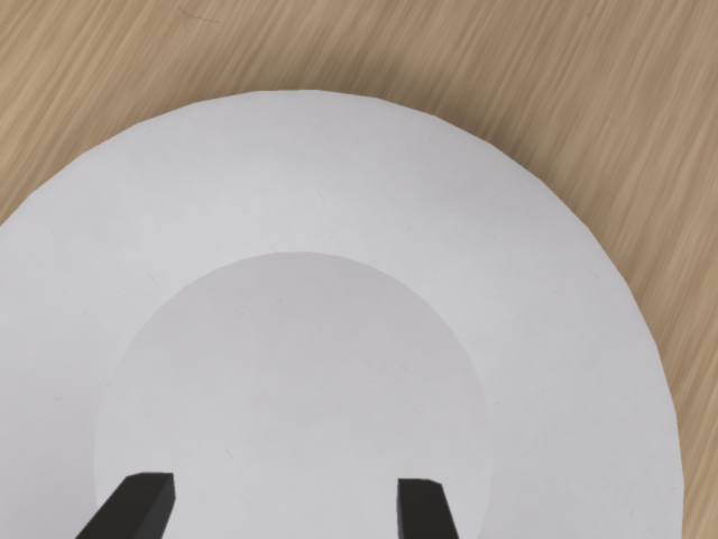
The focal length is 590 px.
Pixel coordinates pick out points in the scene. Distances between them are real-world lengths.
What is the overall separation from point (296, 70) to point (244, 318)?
0.08 metres

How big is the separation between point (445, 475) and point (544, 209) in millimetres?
74

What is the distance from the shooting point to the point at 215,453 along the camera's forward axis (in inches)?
6.24

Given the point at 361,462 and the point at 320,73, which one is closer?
the point at 361,462

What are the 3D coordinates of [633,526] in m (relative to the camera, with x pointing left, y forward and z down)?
(-0.065, 0.139, 0.060)

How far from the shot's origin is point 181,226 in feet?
0.54

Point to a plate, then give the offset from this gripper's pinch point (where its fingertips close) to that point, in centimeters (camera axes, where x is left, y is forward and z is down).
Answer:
(323, 335), offset (0.0, 8.4, -1.1)

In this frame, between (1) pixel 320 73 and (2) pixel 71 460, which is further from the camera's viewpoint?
(1) pixel 320 73

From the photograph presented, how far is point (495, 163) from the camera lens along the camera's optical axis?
154mm

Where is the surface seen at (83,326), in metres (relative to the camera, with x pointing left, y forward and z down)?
(0.075, 0.161, 0.015)

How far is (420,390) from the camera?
16.0cm

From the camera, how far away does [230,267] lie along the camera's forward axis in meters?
0.17

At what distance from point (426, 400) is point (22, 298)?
0.362 feet

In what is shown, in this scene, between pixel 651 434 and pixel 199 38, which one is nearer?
pixel 651 434

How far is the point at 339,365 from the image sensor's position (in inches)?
6.38

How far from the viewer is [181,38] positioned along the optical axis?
0.612ft

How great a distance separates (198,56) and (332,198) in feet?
0.22

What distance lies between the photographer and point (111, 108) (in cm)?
18.3
